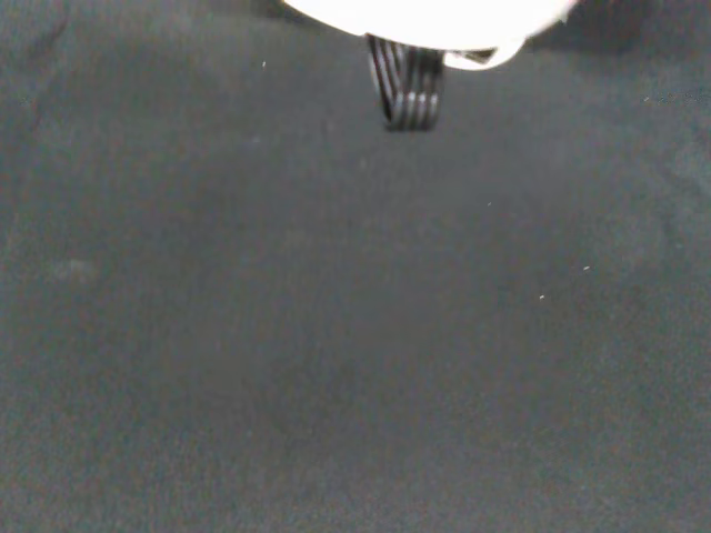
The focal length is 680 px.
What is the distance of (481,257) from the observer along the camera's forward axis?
253mm

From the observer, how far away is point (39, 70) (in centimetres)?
28.0

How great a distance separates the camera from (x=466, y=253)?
0.833ft

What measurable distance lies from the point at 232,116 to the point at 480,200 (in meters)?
0.10

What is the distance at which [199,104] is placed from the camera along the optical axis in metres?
0.27

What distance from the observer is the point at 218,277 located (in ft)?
0.84

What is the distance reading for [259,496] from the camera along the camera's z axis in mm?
239

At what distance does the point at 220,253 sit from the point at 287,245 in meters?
0.03

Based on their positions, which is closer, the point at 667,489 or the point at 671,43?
the point at 667,489

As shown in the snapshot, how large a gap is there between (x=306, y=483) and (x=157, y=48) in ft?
0.60

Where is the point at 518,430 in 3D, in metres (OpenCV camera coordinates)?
(0.056, 0.057, 0.240)

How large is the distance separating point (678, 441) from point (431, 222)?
0.376 ft

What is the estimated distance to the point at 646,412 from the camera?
0.783ft

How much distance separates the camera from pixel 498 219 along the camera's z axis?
25.6cm

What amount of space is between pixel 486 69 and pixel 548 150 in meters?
0.04

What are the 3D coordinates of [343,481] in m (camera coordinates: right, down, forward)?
(-0.005, 0.075, 0.239)

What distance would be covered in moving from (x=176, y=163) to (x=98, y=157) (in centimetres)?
3.1

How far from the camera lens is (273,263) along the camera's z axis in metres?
0.26

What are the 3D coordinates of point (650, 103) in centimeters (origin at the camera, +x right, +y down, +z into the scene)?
(11.1, -6.3, 26.1)
